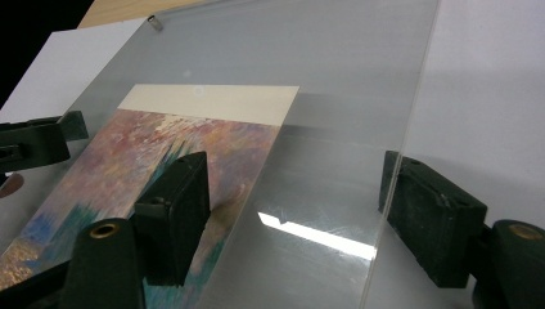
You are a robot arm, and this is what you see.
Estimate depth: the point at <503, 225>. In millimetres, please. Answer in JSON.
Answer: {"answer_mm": 64}
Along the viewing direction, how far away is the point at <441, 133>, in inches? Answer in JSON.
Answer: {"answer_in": 4.5}
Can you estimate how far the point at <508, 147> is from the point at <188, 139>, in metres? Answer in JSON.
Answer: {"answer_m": 0.132}
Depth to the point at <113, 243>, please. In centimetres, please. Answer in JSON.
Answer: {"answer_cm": 6.0}
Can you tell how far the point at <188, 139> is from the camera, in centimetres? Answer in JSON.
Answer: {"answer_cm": 13.6}
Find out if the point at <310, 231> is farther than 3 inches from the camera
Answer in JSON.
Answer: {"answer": true}
